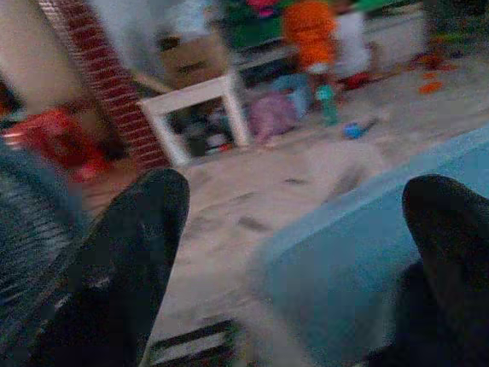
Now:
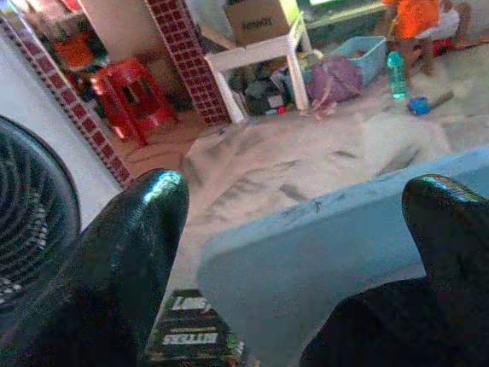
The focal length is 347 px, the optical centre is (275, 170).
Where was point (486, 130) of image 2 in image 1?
[413, 145]
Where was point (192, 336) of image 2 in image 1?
out of view
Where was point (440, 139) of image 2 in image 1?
[377, 157]
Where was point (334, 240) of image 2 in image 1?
[369, 227]
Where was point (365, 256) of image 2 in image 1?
[396, 237]
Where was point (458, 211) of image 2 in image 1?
on the gripper
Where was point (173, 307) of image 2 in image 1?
[154, 361]
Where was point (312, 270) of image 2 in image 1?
[353, 258]
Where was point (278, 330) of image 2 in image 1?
[326, 325]
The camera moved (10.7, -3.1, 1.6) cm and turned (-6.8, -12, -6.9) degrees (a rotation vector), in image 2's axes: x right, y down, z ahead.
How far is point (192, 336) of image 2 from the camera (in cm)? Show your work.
In image 1: out of view, so can't triangulate
Estimated depth ≈ 77.8 cm
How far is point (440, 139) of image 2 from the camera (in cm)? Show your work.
In image 1: (377, 157)
Lens distortion: small
Without the rotation = (377, 157) rotated by (6.8, 12, 6.9) degrees = (467, 131)
Parallax in x = 467 - 440 = 27 px
Pixels from centre = 467 - 275 = 192 px
Depth = (focal length × move right - pixels from centre × move ahead) / parallax = (347 × 10.7 - 192 × 1.6) / 27 = (3712.9 - 307.2) / 27 = 3405.7 / 27 = 126.1 cm
